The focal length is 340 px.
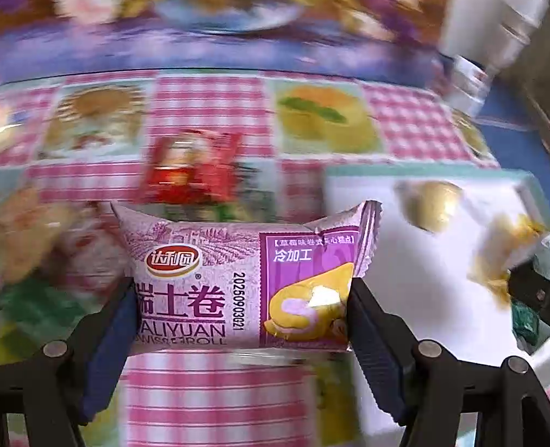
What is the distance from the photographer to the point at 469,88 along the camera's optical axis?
37.2 centimetres

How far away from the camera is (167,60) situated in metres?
0.34

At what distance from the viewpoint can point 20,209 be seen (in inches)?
7.06

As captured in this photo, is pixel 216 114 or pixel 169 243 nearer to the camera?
pixel 169 243

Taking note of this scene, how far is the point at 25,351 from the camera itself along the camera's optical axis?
0.608 feet

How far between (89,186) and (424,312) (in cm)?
30.6

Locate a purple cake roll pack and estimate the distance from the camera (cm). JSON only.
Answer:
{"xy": [240, 282], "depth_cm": 10.2}

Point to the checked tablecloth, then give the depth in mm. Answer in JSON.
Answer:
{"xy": [197, 409], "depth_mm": 196}

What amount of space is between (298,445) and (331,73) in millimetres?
390

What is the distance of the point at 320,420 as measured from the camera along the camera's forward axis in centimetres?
20.4

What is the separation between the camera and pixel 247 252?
10.5 centimetres

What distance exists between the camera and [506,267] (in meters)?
0.28

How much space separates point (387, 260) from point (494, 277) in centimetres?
12.8

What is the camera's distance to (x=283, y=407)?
206 millimetres

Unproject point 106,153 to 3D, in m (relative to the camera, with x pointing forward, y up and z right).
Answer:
(0.280, 0.064, -0.158)

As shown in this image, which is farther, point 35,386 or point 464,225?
point 464,225

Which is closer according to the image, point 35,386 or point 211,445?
point 35,386

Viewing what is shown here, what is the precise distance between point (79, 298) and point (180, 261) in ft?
0.49

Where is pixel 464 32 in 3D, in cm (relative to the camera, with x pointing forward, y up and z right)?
(45.3, 32.6, 35.2)
